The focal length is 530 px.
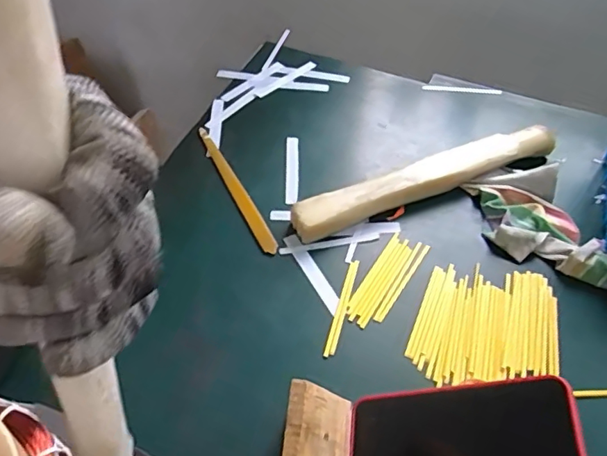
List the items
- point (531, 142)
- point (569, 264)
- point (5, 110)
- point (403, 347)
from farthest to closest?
point (531, 142), point (569, 264), point (403, 347), point (5, 110)

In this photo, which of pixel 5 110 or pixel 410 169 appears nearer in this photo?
pixel 5 110

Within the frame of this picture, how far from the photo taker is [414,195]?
1.943 feet

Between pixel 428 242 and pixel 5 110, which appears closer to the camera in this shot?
pixel 5 110

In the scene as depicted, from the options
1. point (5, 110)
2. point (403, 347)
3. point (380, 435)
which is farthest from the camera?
point (403, 347)

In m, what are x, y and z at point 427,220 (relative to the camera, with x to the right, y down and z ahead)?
(0.140, -0.008, 0.601)

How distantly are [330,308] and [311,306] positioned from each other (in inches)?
0.73

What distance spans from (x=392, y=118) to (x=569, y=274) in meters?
0.30

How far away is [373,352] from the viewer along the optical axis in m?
0.50

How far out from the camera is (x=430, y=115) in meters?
0.72

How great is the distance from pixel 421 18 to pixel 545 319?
1.09 metres

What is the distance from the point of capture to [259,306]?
0.53 m

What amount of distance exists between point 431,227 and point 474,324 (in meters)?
0.12

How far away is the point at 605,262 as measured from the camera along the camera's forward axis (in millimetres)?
540

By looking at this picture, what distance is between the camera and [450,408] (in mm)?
402

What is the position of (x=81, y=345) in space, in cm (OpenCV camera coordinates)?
(-7.0, 3.7, 16.8)

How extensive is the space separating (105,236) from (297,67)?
2.157 feet

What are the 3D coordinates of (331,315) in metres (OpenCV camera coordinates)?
(0.028, 0.085, 0.522)

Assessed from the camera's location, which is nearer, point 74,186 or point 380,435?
point 74,186

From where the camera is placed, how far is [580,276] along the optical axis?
21.61 inches

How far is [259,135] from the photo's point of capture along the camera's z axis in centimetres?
68.0

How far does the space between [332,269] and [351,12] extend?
1095mm

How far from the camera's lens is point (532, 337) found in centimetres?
51.4
